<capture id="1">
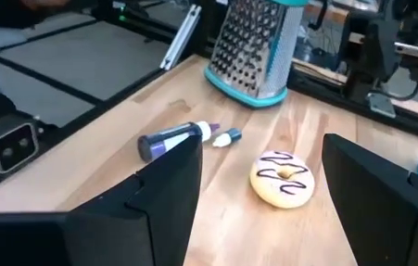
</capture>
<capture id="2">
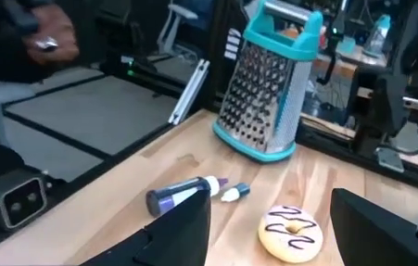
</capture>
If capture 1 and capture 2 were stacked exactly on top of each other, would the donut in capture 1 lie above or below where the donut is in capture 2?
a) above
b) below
a
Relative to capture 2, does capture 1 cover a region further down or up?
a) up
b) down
b
